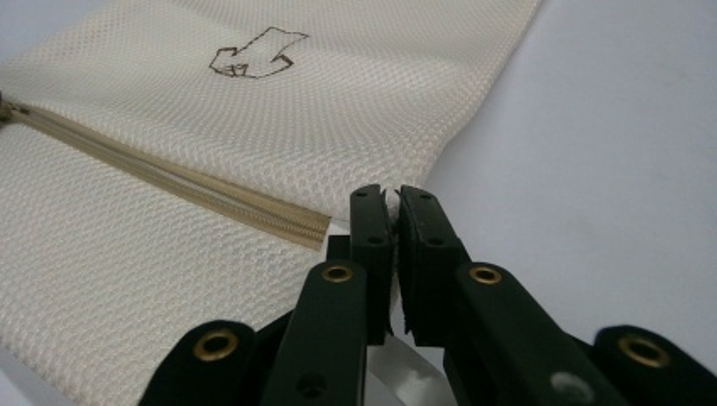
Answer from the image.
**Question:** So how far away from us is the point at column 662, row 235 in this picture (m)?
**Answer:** About 0.155m.

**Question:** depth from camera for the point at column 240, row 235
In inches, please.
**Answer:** About 5.7in from the camera.

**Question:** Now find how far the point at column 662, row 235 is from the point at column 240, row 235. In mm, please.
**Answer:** My estimate is 176mm.

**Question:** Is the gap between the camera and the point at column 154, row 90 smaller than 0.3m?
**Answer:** yep

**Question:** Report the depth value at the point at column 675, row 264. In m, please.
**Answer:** The camera is 0.148m from the point at column 675, row 264.

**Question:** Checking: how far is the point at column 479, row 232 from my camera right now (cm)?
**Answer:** The depth is 16.1cm.

